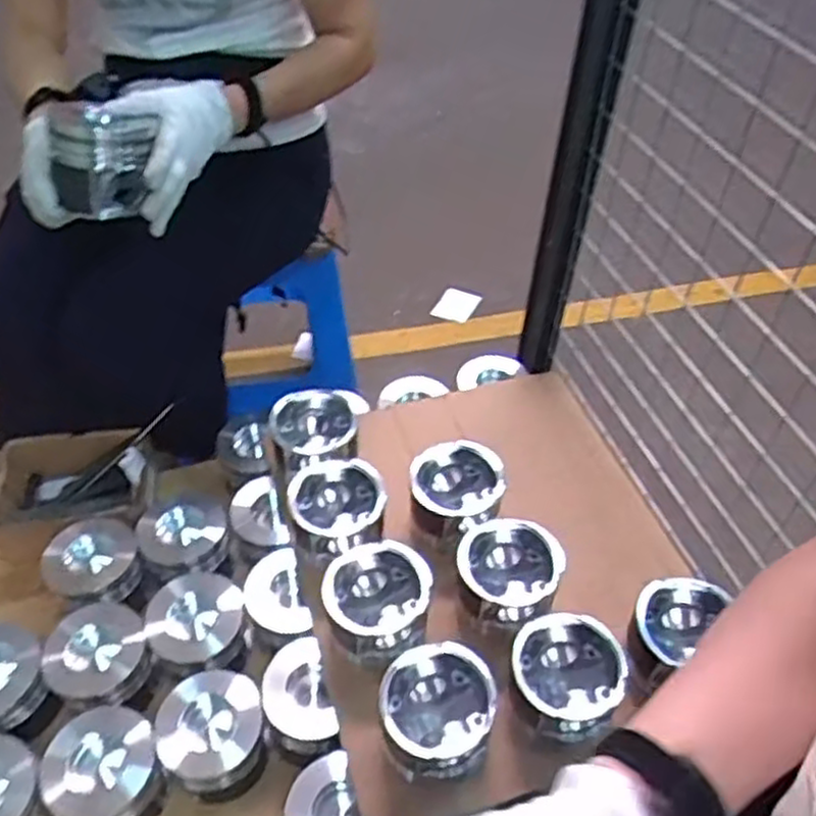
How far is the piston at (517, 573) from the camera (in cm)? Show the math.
Endpoints: (455, 566), (566, 566)
Actual span ≈ 12.7 cm
Span in pixels = 566 - 455 = 111 px
Focal length ≈ 750 px
Distance = focal length * actual span / span in pixels = 750 * 12.7 / 111 = 85.8 cm
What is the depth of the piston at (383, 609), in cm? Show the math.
Endpoints: (377, 542), (376, 664)
Actual span ≈ 13.7 cm
Span in pixels = sqrt((377 - 376)^2 + (664 - 542)^2) = 122 px
Distance = focal length * actual span / span in pixels = 750 * 13.7 / 122 = 84.2 cm
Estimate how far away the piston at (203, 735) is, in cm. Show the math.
Endpoints: (213, 670), (213, 801)
Actual span ≈ 14.6 cm
Span in pixels = 801 - 670 = 131 px
Distance = focal length * actual span / span in pixels = 750 * 14.6 / 131 = 83.6 cm
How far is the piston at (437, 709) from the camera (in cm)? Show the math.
Endpoints: (440, 641), (440, 779)
Actual span ≈ 13.9 cm
Span in pixels = 779 - 641 = 138 px
Distance = focal length * actual span / span in pixels = 750 * 13.9 / 138 = 75.5 cm
